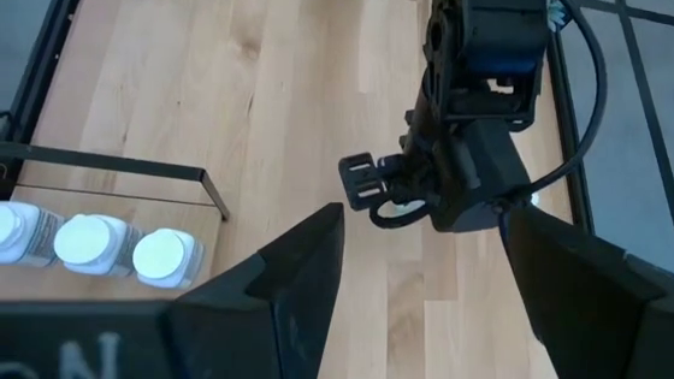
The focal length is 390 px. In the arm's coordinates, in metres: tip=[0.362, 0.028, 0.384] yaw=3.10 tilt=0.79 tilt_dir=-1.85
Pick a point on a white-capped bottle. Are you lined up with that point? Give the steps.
White-capped bottle: at (30, 224)
Going straight down, the gripper lands at: (314, 303)
Gap right in the image ≈ -0.250 m
Gap up in the image ≈ 0.053 m
Image right, in the arm's axes = (cos(yaw), sin(yaw)) = (cos(3.10), sin(3.10)) = (-0.999, 0.042)
Image up, in the arm's axes = (-sin(yaw), cos(yaw)) = (-0.042, -0.999)
Move = gap right × image right + gap up × image up = -0.250 × (-0.999, 0.042) + 0.053 × (-0.042, -0.999) = (0.248, -0.063) m
Target = tip + move = (0.362, 0.028) + (0.248, -0.063) = (0.610, -0.035) m
Distance to move = √(0.248² + (-0.063)²) = 0.256 m
Lined up (within 0.02 m)? 0.256 ≥ 0.02, so no
